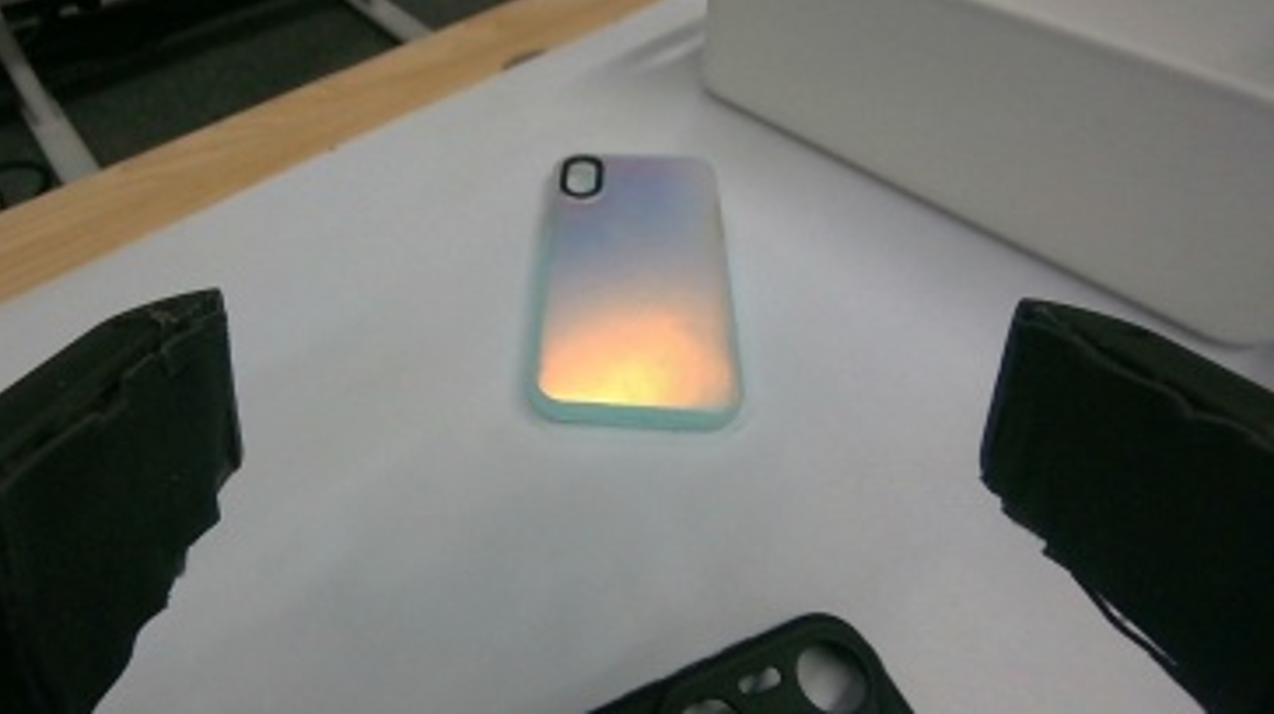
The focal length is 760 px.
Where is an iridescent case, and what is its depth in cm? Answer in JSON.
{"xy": [635, 288], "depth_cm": 29.8}
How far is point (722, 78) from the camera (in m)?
0.390
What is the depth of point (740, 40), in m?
0.368
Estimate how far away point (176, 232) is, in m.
0.340
